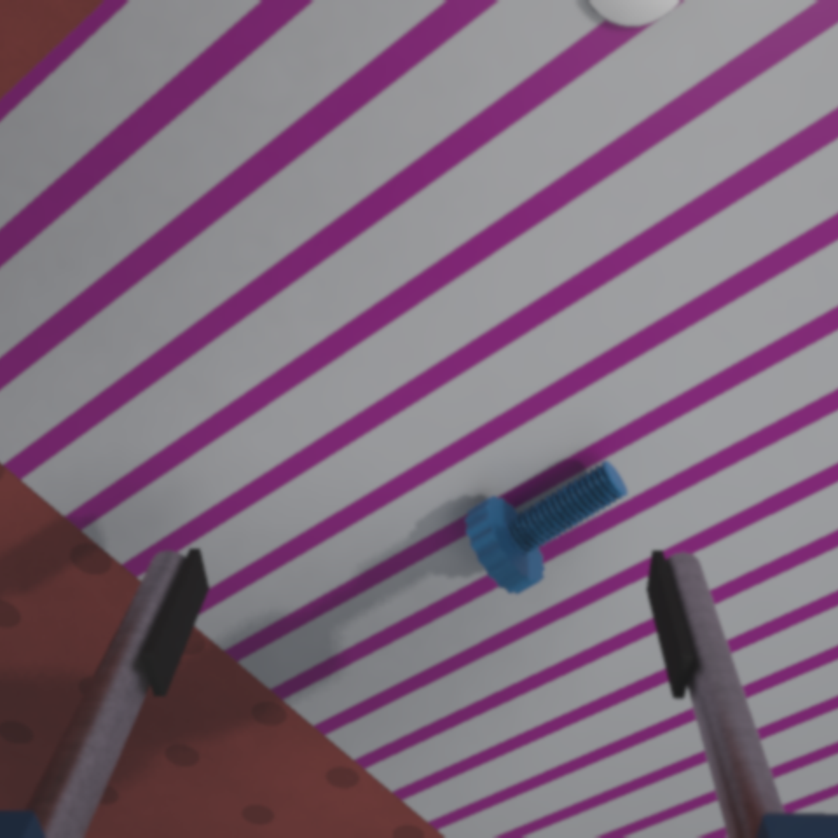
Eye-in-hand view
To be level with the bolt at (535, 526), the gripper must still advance 3.4 centimeters.
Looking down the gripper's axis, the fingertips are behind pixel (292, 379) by 5.0 centimeters.
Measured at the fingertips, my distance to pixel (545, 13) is 10.7 centimeters.
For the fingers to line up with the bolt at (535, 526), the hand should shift 2.3 centimeters right.
